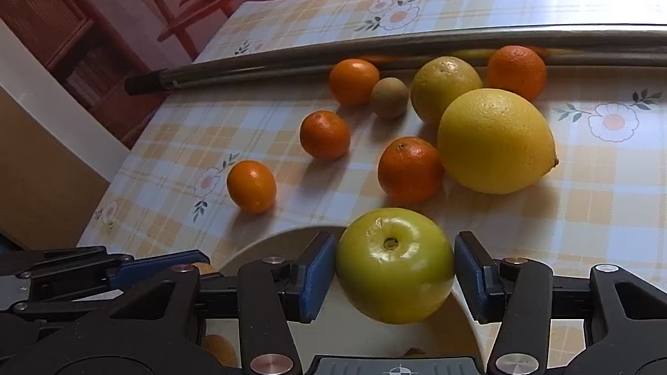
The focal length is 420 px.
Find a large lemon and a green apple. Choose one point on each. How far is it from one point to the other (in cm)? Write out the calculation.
Large lemon: pixel (496, 143), depth ≈ 19.7 cm
Green apple: pixel (394, 256), depth ≈ 12.3 cm
Offset across the image ≈ 6.0 cm
Depth offset = 19.7 − 12.3 = 7.4 cm
Straight-line distance = √(offset across the image² + depth offset²) = √(6.0² + 7.4²) = 9.5 cm
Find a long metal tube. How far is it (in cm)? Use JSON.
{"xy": [605, 44], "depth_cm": 23.5}
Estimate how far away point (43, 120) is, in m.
0.85
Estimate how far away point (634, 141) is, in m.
0.21
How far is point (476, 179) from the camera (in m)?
0.21
